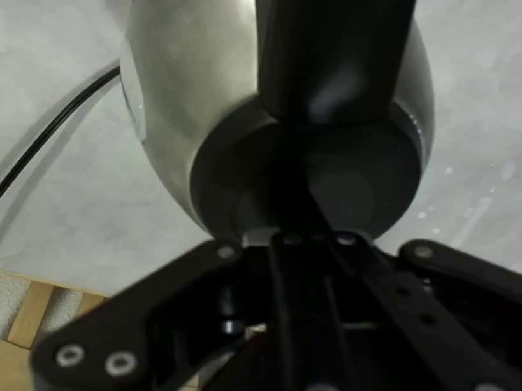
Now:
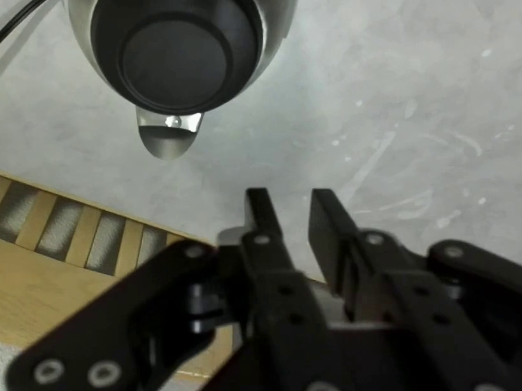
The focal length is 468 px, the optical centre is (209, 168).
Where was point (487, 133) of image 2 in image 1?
out of view
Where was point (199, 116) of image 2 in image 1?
hidden
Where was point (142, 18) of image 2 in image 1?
[268, 165]
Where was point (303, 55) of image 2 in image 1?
hidden
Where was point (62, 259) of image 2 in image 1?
hidden
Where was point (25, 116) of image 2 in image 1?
[68, 219]
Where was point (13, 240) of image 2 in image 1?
hidden
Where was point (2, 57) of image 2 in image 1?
[42, 160]
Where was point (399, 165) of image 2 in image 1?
[496, 232]
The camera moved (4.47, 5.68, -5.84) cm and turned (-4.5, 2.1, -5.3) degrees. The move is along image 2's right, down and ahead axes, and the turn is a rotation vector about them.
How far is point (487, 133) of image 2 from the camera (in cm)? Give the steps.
Same point in image 1: out of view, so can't triangulate
Estimated depth ≈ 52.1 cm
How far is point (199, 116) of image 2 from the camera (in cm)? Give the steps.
Same point in image 1: hidden, so can't triangulate
Estimated depth ≈ 27.7 cm
